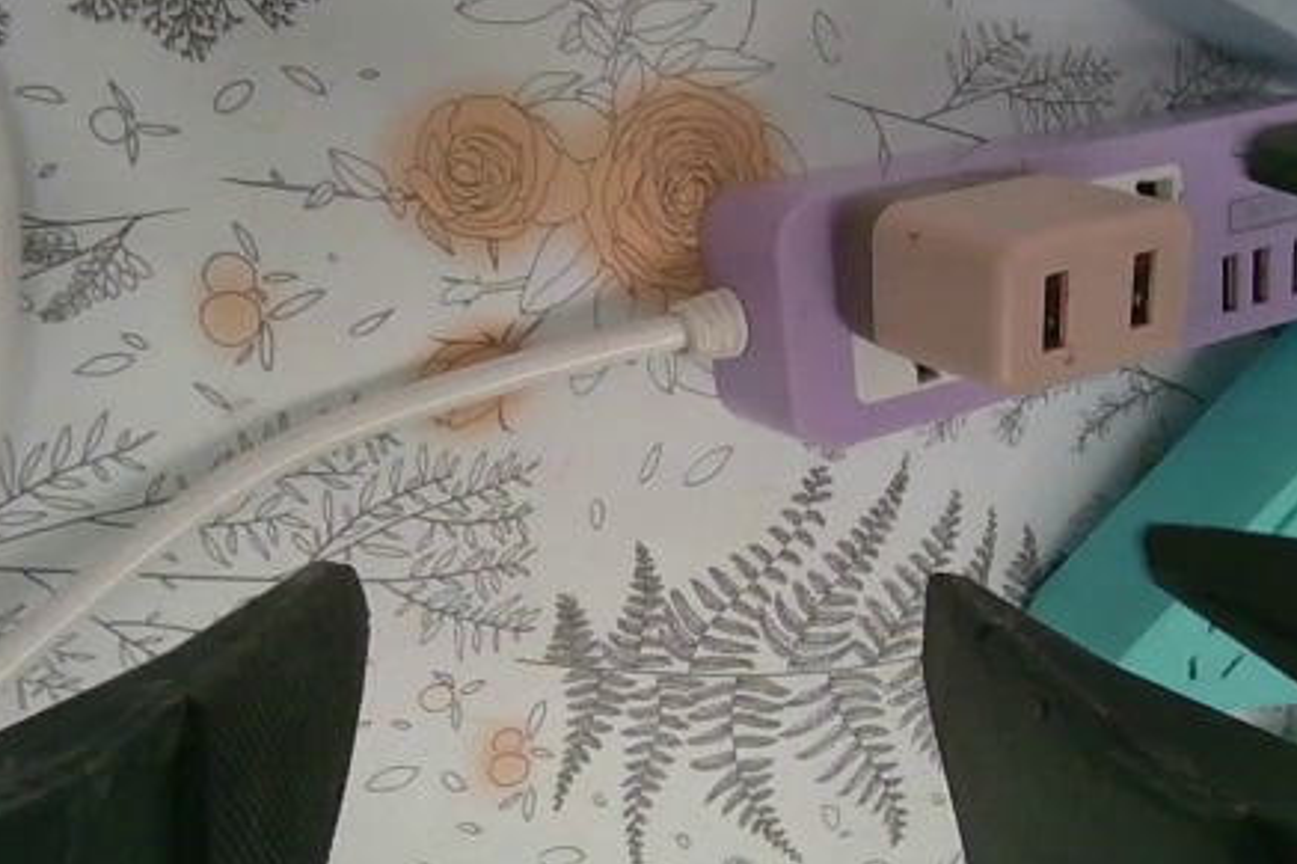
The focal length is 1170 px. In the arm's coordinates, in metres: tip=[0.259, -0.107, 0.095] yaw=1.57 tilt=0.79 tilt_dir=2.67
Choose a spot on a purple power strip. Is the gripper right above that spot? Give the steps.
Purple power strip: at (808, 381)
Spot straight below the gripper: (458, 465)
Offset right in the picture ~ 0.059 m
Offset up in the picture ~ 0.018 m
Picture right, in the arm's axes = (cos(yaw), sin(yaw)) = (cos(1.57), sin(1.57)) = (0.001, 1.000)
Picture up, in the arm's axes = (-sin(yaw), cos(yaw)) = (-1.000, 0.001)
Move = offset right * picture right + offset up * picture up = 0.059 * (0.001, 1.000) + 0.018 * (-1.000, 0.001) = (-0.018, 0.059) m
Goal = tip + move = (0.259, -0.107) + (-0.018, 0.059) = (0.241, -0.048) m
Distance to move = sqrt((-0.018)**2 + 0.059**2) = 0.062 m
Lined up (within 0.02 m)? 0.062 >= 0.02, so no
